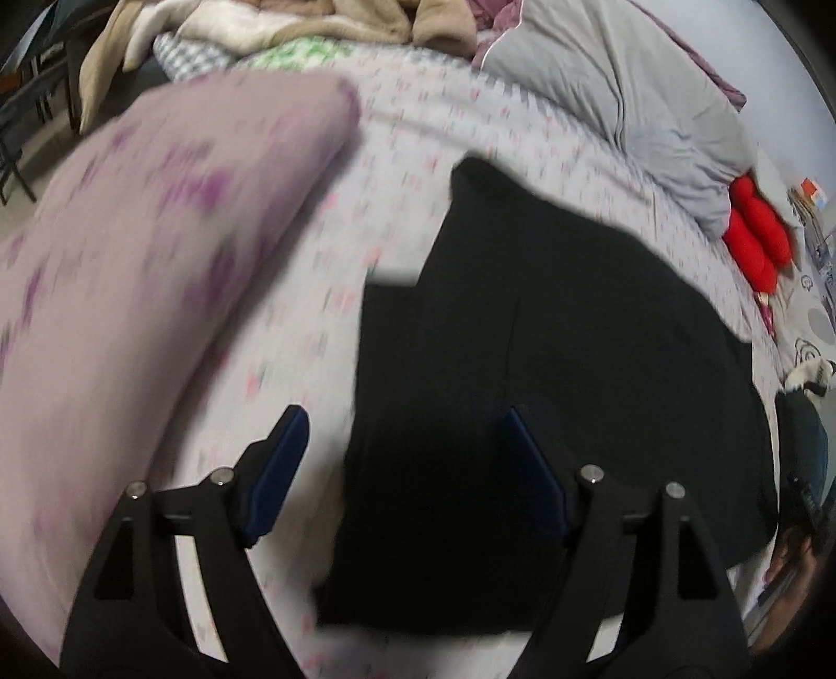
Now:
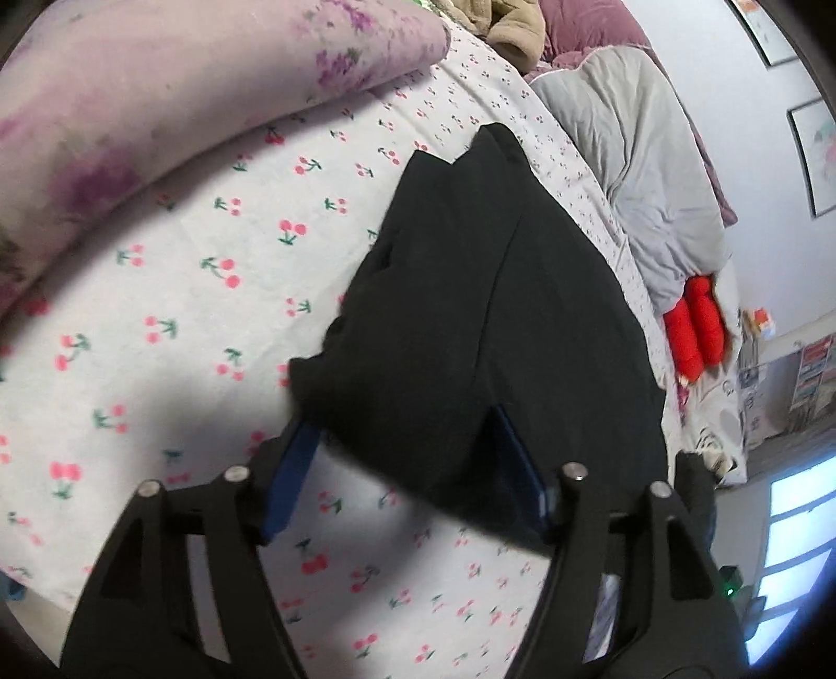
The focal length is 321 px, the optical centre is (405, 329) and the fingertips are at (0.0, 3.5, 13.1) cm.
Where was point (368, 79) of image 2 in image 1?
[267, 244]
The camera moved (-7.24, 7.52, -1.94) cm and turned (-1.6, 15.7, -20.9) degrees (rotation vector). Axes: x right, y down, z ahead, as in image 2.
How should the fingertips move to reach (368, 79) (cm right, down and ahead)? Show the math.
Same point in image 1: (267, 244)
Lens distortion: significant, but it mostly cancels in the depth
Without the rotation = (267, 244) rotated by (1.6, -15.7, 20.9) degrees = (197, 151)
Shift in x = 197 − 368 = -171 px
Pixels from centre = 197 − 405 = -208 px
Depth = (focal length × move right − pixels from centre × move ahead) ÷ shift = (321 × (-7.24) − (-208) × (-1.94)) ÷ (-171) = (-2324.04 − 403.52) ÷ (-171) = -2727.56 ÷ (-171) = 16.0 cm
Right of the camera ≈ -2.4 cm
Down from the camera ≈ -16.2 cm
Offset = (right, down, depth) − fingertips = (-2.4, -16.2, 16.0) − (0.0, 3.5, 13.1) = (-2.4, -19.7, 2.9) cm
Between the fingers? no
